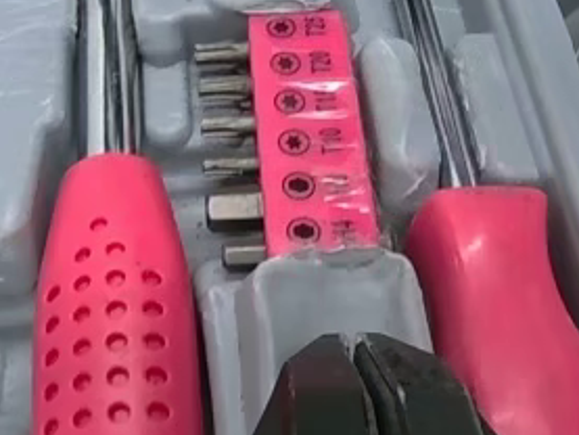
> Find the distance between point (287, 149) and the camera. No need to be exact.
approx. 12 cm
> how far away is point (122, 128) from point (481, 241)
No need to be exact.
approx. 6 cm
> Judge whether the pink bit strip @ (310, 132) lies more than 20 cm away from the camera.
no
> From this vantage point, how far off is point (552, 153)? No need to be exact.
approx. 12 cm
